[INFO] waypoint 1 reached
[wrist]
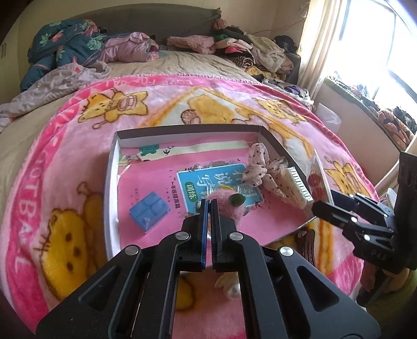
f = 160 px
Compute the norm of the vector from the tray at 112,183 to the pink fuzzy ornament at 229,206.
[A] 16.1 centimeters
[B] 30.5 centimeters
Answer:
A
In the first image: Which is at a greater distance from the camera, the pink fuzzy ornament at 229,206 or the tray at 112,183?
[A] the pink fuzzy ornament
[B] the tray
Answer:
B
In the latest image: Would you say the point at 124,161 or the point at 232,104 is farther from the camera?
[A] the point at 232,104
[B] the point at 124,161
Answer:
A
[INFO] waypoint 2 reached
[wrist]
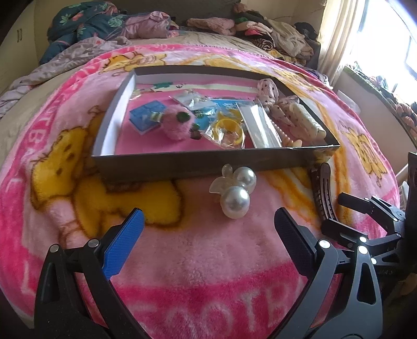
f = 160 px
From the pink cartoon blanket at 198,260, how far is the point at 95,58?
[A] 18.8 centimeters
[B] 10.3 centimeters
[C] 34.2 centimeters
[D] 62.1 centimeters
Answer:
D
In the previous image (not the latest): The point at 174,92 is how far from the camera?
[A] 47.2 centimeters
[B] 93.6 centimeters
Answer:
A
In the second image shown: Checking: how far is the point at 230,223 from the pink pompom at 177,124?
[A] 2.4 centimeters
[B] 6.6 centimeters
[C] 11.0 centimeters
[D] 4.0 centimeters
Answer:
C
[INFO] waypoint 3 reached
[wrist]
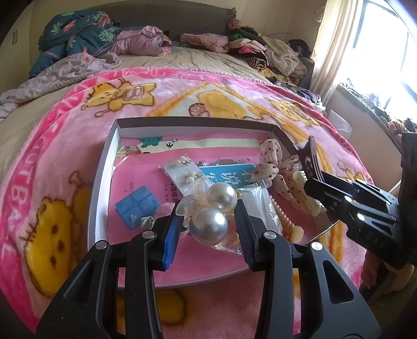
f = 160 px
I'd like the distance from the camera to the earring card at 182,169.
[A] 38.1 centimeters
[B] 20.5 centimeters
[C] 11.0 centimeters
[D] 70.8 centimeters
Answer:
B
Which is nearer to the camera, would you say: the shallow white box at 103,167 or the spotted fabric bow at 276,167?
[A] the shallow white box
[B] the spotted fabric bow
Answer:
A
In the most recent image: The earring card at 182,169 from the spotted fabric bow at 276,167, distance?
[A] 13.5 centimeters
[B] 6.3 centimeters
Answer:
A
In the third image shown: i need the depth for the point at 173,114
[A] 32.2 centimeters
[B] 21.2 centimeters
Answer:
A
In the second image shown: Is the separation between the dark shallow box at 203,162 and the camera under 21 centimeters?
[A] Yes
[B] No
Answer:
A
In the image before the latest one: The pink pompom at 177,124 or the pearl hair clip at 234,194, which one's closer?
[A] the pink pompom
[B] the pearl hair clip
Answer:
B
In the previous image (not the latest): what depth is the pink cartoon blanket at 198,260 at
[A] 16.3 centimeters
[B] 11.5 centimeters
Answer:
B
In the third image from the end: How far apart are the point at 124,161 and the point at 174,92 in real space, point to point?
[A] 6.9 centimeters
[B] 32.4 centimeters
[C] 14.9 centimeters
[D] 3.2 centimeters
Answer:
B
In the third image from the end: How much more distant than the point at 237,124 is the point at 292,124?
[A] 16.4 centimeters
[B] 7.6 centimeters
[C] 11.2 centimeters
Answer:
A
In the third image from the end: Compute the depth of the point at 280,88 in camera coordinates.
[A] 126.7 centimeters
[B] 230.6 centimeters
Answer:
A
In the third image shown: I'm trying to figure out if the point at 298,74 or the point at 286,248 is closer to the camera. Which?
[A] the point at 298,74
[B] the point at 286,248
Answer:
B
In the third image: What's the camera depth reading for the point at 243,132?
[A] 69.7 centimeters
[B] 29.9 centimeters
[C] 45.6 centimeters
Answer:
B
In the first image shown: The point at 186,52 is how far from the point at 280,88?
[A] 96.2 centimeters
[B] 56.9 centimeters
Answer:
A
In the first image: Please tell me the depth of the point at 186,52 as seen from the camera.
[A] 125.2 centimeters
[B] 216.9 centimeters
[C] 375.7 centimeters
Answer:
A
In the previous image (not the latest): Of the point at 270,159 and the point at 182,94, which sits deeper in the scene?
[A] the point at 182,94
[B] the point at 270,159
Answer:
A
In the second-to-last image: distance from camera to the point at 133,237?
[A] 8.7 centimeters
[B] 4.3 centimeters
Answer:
A
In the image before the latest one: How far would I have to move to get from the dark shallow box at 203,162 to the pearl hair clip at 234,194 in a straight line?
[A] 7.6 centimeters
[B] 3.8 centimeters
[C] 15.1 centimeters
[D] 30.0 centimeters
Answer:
B
